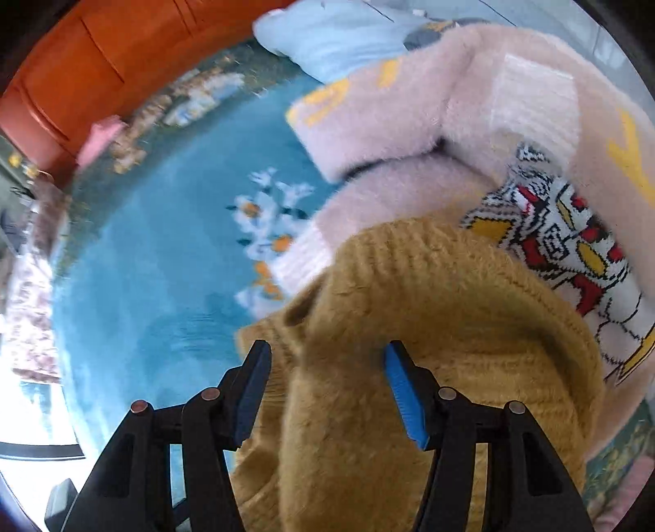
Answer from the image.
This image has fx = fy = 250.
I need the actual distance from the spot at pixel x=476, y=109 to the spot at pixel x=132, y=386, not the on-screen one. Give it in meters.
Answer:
Around 0.391 meters
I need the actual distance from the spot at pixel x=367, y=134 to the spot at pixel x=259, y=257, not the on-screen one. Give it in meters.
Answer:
Around 0.147 meters
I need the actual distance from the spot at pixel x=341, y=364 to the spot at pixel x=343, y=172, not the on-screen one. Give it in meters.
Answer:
Around 0.140 meters
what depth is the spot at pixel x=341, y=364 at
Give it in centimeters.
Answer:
Around 11.1 centimeters
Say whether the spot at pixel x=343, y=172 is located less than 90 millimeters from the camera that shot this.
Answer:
No
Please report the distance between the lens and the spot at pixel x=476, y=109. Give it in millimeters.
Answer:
Around 89 millimeters
